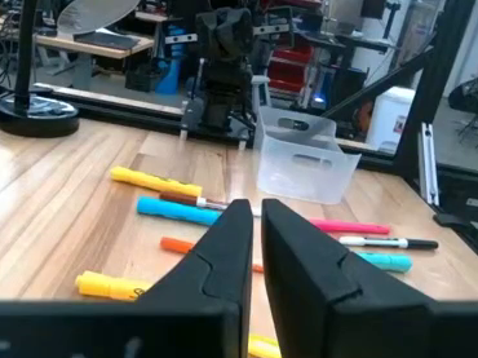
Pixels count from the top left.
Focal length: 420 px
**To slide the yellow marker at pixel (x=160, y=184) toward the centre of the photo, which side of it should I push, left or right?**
Left.

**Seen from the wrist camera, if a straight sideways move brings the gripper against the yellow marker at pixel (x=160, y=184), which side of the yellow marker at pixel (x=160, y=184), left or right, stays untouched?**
Left.

